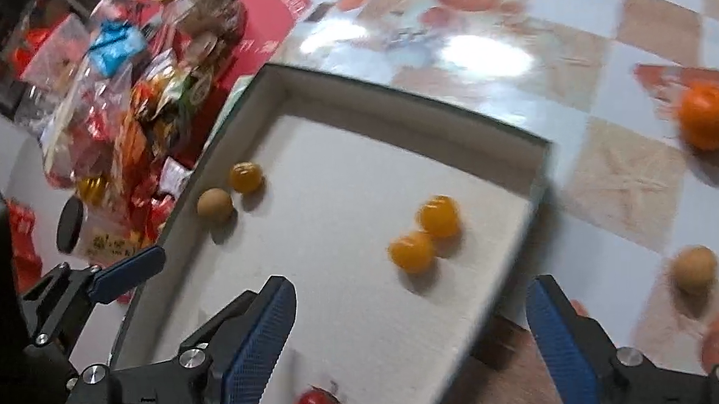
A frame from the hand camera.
Of the two, the tray and the yellow-orange tomato seen at (x=437, y=215), the farther is the tray.
Edge to edge, the yellow-orange tomato seen at (x=437, y=215) spans two centimetres.
